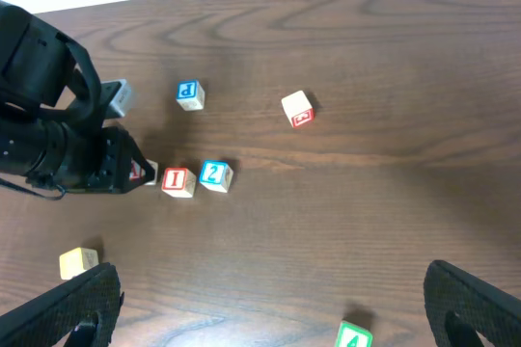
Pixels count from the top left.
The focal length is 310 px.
The cube at (191, 94) width?
3.6cm wide.
The block at (296, 105) width?
3.1cm wide.
Give me the direct distance from the block at (296, 105) to the cube at (191, 94).
14.9cm
